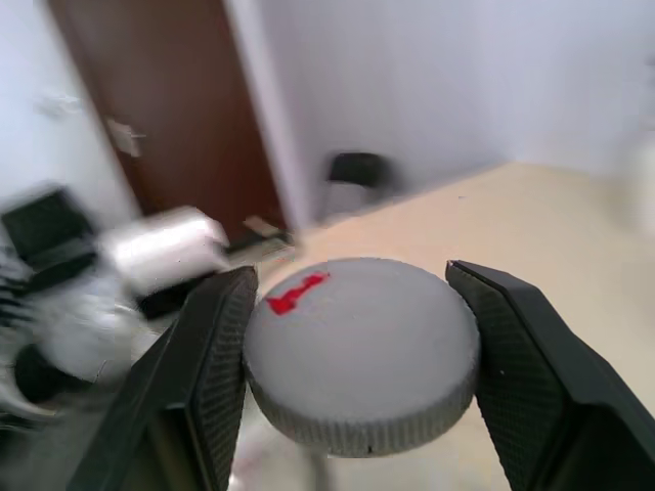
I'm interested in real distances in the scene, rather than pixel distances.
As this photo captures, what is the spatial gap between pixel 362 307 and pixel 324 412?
2.6cm

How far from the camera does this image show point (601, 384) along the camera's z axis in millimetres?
59

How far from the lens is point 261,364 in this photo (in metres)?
0.077

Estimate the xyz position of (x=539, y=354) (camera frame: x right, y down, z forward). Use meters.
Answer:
(0.034, 0.018, 0.063)

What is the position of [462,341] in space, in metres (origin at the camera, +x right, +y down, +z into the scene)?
(0.027, 0.019, 0.076)

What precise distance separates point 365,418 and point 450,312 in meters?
0.029

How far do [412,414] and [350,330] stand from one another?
0.070 ft

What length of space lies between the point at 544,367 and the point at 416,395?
0.068ft

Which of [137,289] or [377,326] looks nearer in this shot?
[377,326]

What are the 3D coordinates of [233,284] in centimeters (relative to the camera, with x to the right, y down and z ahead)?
(-1.8, 0.9, 8.4)

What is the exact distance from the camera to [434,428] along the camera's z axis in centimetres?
6.9

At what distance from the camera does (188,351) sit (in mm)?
66

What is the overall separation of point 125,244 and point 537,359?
14.3cm

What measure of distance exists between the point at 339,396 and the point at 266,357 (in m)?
0.016

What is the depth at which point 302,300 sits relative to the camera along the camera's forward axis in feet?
0.301

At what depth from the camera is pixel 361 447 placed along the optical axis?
0.068 metres

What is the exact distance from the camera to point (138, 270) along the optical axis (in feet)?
0.501

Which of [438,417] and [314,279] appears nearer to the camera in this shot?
[438,417]

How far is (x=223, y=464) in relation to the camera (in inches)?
2.66

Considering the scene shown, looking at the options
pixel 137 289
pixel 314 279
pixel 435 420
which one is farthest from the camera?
pixel 137 289

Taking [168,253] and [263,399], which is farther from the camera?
[168,253]

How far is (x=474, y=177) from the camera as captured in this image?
2.791 ft

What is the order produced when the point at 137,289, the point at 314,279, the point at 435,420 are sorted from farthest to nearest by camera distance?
the point at 137,289, the point at 314,279, the point at 435,420
